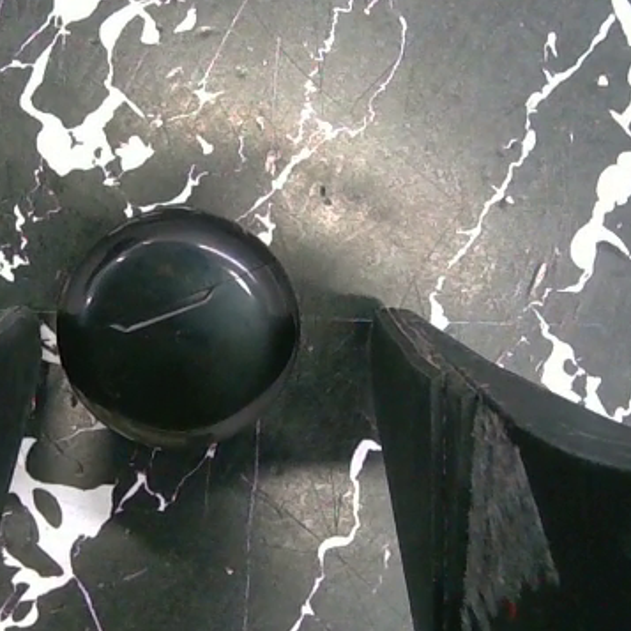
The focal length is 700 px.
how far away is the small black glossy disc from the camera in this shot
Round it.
0.13m
